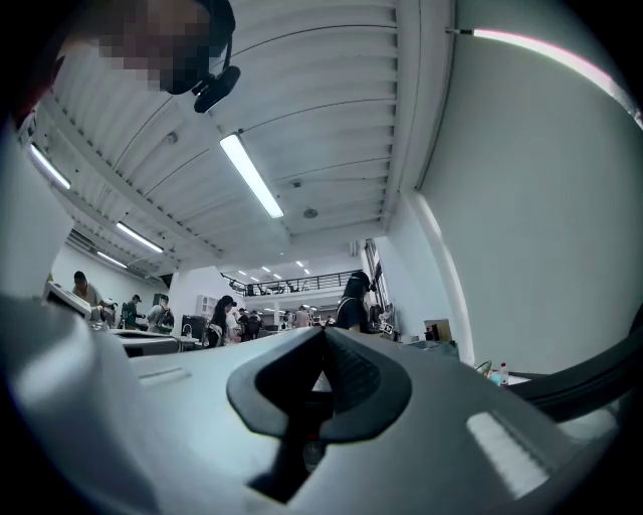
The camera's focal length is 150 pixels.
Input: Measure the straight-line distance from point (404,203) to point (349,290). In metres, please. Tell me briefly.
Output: 1.46m
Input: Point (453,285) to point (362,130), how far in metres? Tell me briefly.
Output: It comes to 1.87m.
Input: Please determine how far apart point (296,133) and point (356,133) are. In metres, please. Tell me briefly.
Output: Roughly 0.65m.
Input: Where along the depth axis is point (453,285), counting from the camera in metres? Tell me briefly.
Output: 1.19m.
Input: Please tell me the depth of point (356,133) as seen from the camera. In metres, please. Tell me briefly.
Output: It's roughly 1.39m from the lens.
